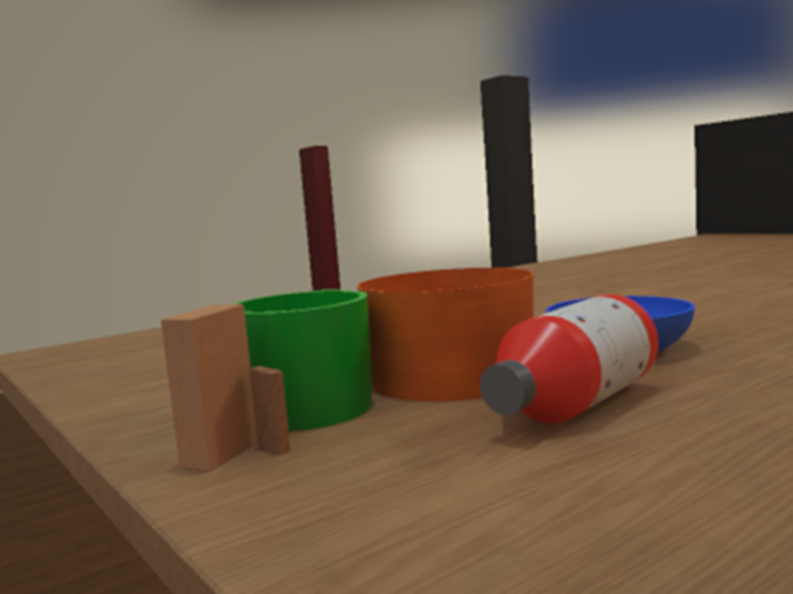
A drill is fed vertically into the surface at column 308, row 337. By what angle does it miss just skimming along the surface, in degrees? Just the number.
1

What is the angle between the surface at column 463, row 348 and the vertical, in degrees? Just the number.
3

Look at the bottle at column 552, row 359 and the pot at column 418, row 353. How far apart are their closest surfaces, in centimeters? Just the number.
2

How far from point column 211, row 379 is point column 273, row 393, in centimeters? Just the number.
4

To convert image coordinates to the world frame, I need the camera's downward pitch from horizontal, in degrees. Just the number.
8

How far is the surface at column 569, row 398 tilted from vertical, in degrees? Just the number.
21

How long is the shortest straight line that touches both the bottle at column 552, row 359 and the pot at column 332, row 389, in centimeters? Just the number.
9

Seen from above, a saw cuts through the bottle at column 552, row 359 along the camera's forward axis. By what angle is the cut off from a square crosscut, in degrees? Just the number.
48

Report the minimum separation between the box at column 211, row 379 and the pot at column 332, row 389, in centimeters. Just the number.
2

